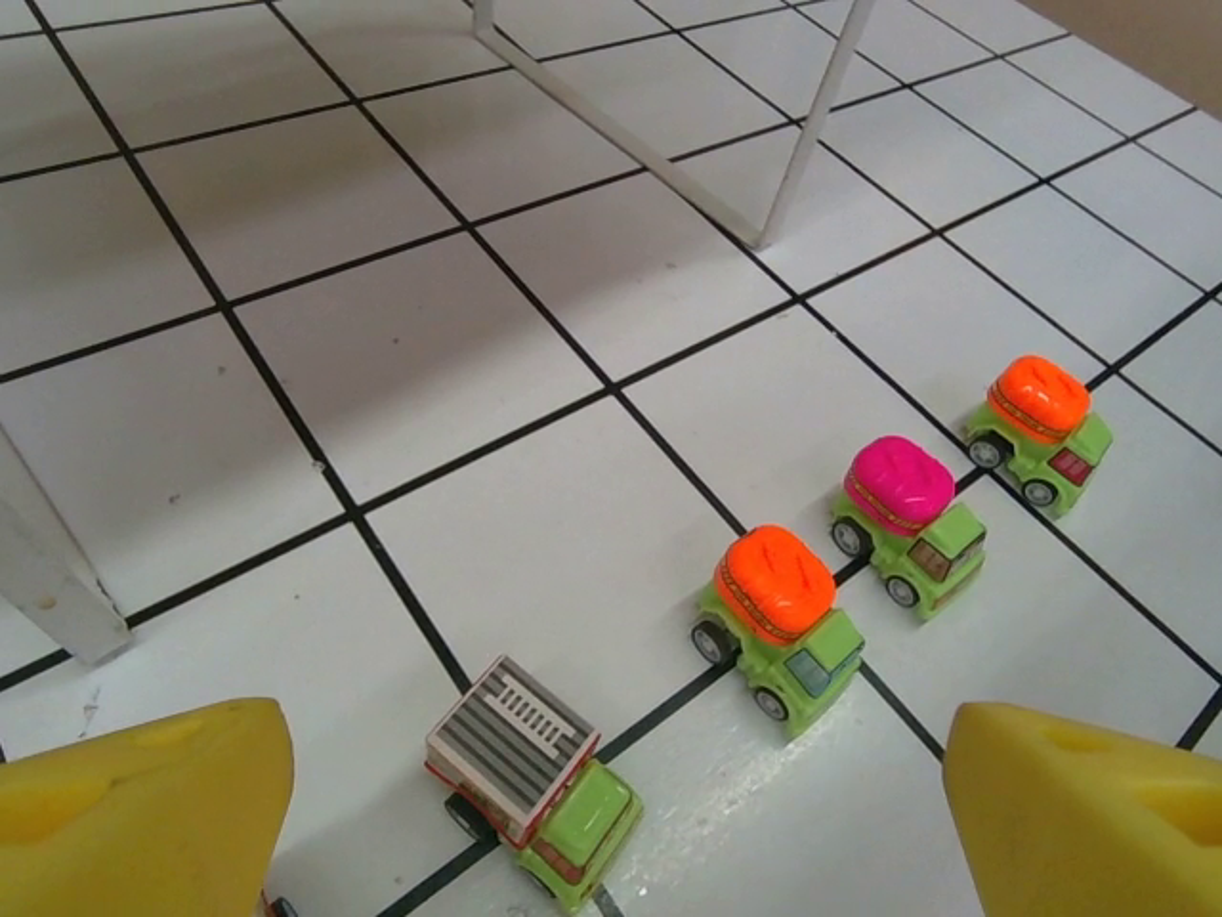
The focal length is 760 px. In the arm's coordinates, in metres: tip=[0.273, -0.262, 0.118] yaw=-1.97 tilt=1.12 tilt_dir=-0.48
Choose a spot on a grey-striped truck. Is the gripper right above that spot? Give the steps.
Grey-striped truck: pixel (529, 774)
Going straight down, the gripper lands at: (547, 861)
Error right in the picture: about -0.006 m
Error up in the picture: about 0.015 m
Picture right, in the arm's axes = (cos(yaw), sin(yaw)) = (cos(-1.97), sin(-1.97)) = (-0.389, -0.921)
Picture up, in the arm's axes = (-sin(yaw), cos(yaw)) = (0.921, -0.389)
Move = error right * picture right + error up * picture up = -0.006 * (-0.389, -0.921) + 0.015 * (0.921, -0.389) = (0.016, 0.000) m
Target = tip + move = (0.273, -0.262) + (0.016, 0.000) = (0.289, -0.262) m
Length of the move = sqrt(0.016^2 + 0.000^2) = 0.016 m
Lined up (within 0.02 m)? 0.016 < 0.02, so yes
